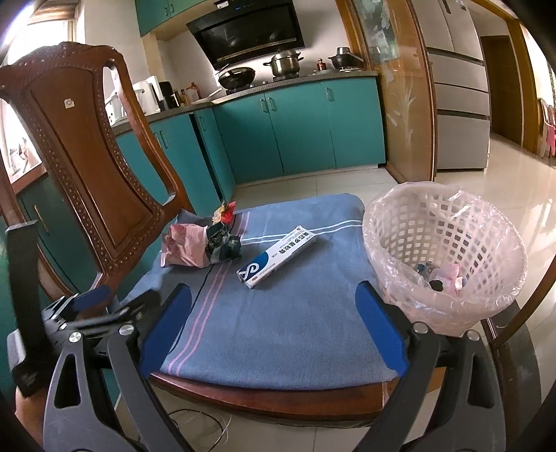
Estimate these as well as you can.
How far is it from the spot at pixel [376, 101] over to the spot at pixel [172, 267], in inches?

Around 63.8 inches

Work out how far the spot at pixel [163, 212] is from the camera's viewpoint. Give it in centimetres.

Around 43.2 centimetres

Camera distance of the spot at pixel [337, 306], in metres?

Around 0.238 metres

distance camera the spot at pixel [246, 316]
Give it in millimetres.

Around 262 millimetres

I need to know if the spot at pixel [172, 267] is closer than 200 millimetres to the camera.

Nope

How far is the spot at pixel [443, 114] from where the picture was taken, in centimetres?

Around 103.3 centimetres

